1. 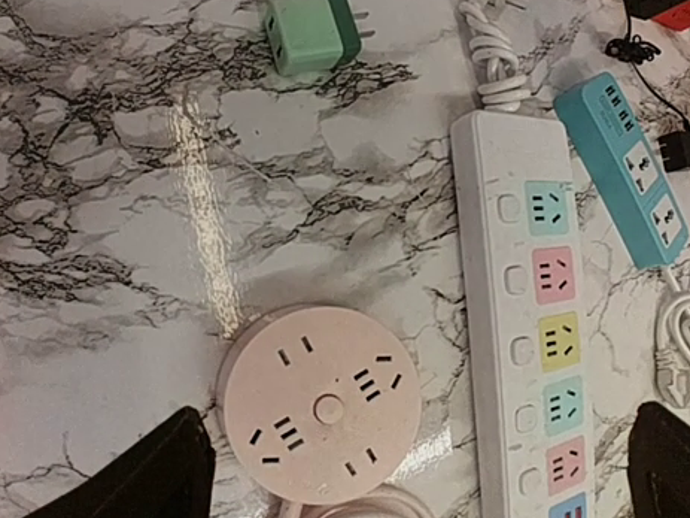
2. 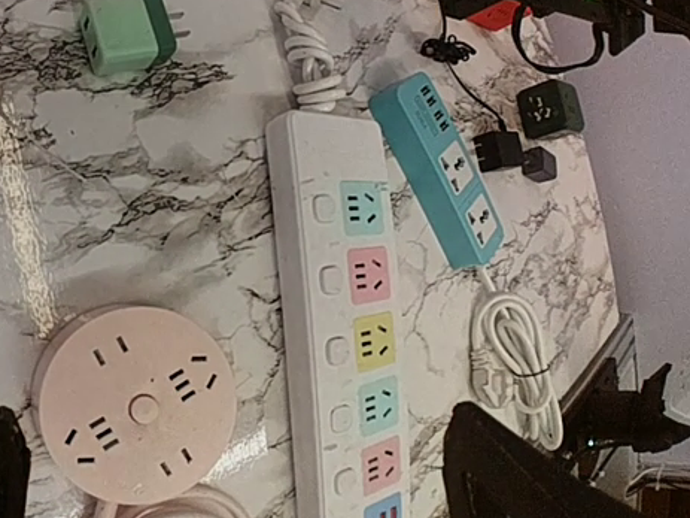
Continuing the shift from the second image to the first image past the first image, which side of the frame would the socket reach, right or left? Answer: Right
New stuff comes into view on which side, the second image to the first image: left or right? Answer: Left
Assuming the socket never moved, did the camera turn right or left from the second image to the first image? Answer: Left
